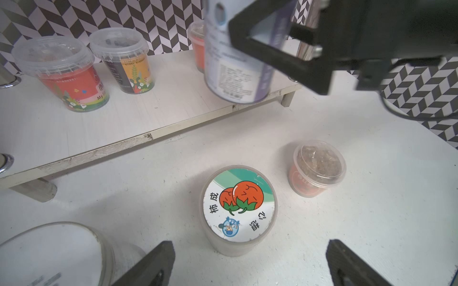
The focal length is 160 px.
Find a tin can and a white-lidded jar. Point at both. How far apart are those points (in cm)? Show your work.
Tin can: pixel (237, 74), depth ≈ 14.7 cm
White-lidded jar: pixel (237, 206), depth ≈ 16.6 cm
Offset across the image ≈ 11.9 cm
Depth offset = 16.6 - 14.7 = 1.9 cm
Distance = √(offset across the image² + depth offset²) = √(11.9² + 1.9²) = 12.1 cm
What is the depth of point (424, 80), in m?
0.470
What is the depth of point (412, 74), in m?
0.486
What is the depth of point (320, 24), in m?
0.092
